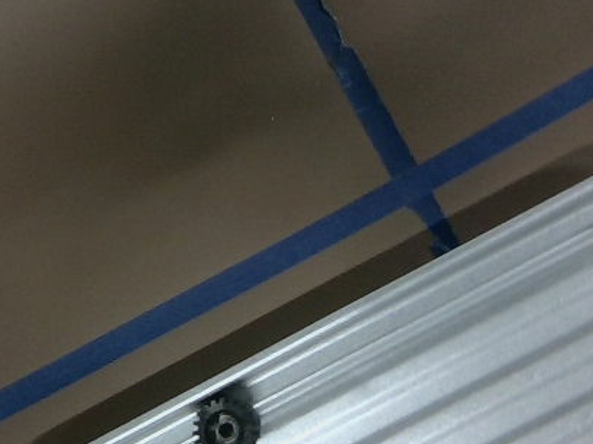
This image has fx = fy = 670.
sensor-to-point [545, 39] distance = 23.8 centimetres
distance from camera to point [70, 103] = 23.2 centimetres
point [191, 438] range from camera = 22.4 centimetres
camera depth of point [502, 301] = 23.0 centimetres
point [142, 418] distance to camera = 21.4 centimetres
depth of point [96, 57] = 23.4 centimetres
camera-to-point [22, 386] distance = 22.5 centimetres
